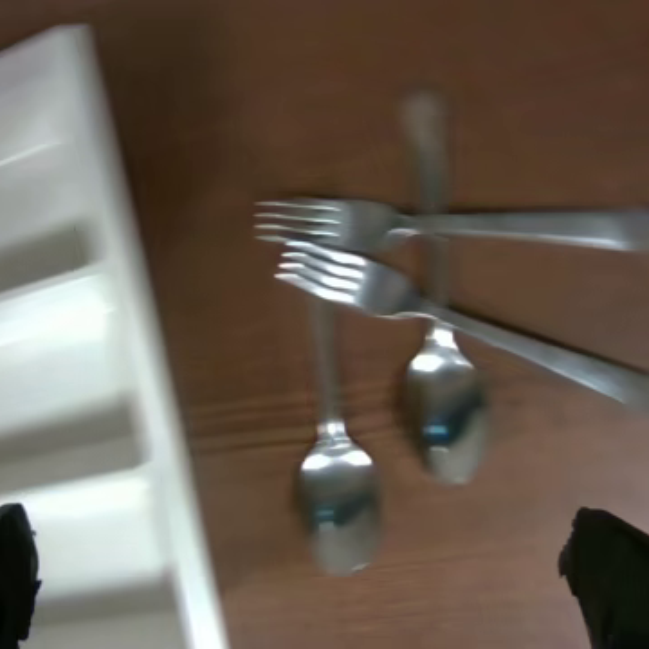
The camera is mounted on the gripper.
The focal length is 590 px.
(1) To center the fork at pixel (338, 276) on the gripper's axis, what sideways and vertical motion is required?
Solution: right: 1.8 cm / down: 3.3 cm
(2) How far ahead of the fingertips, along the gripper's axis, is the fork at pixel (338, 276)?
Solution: about 21.4 cm
